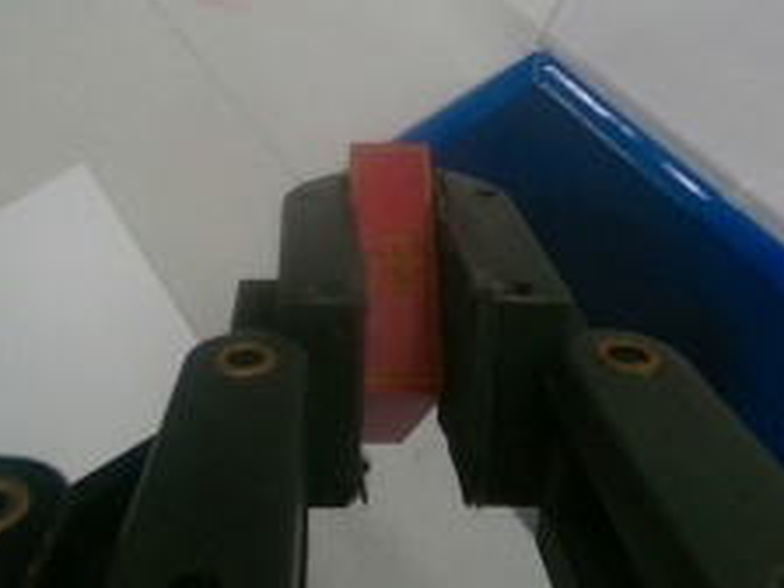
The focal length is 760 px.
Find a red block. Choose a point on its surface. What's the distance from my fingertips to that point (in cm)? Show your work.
Where the fingertips would meet: pixel (380, 239), depth ≈ 11.2 cm
Red block: pixel (390, 180), depth ≈ 10.8 cm
Ahead = object depth - fingertip depth = 10.8 - 11.2 = -0.4 cm
Right of the fingertips ≈ 0.1 cm
Down from the fingertips ≈ -0.9 cm
Distance = √(ahead² + right² + down²) = √((-0.4)² + 0.1² + (-0.9)²) = 1.0 cm
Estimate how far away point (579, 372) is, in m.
0.069
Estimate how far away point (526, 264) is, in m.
0.082
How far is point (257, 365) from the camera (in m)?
0.071
